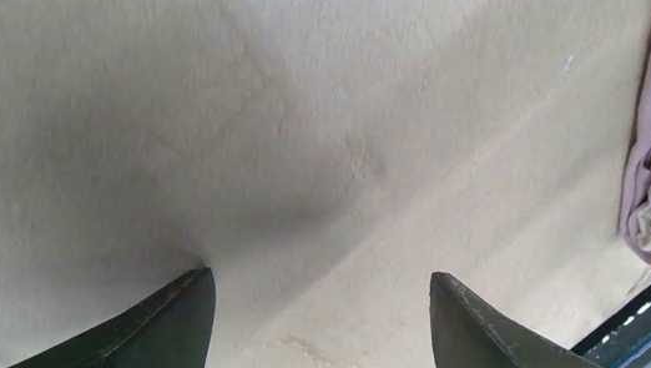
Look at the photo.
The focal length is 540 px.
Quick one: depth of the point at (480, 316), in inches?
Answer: I'd say 4.1 in.
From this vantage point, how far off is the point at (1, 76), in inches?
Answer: About 3.9 in from the camera.
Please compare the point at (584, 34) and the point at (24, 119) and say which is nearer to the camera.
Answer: The point at (24, 119) is in front.
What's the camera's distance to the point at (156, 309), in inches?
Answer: It's roughly 4.4 in from the lens.
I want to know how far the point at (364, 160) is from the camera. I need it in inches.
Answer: The point at (364, 160) sits about 6.1 in away.
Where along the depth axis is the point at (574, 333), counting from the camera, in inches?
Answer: Somewhere near 12.9 in.
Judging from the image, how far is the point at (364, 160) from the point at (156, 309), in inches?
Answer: I get 2.8 in.
